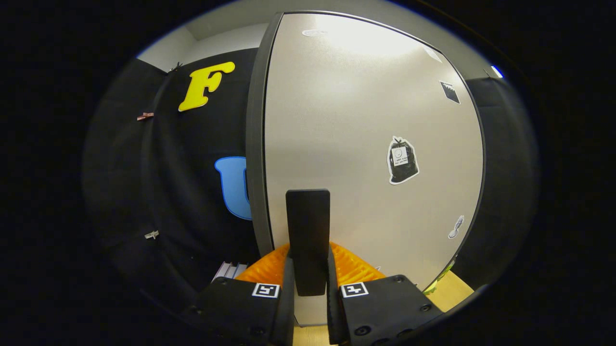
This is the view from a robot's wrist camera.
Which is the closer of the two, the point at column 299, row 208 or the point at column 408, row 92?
The nearer to the camera, of the point at column 299, row 208 and the point at column 408, row 92, is the point at column 299, row 208.

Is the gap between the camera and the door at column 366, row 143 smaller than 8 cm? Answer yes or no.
No.

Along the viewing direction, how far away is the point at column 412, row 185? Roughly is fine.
Looking through the camera, the point at column 412, row 185 is about 15 cm away.

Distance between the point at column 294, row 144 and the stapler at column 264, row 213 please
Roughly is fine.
No stapler in view, so I can't say.

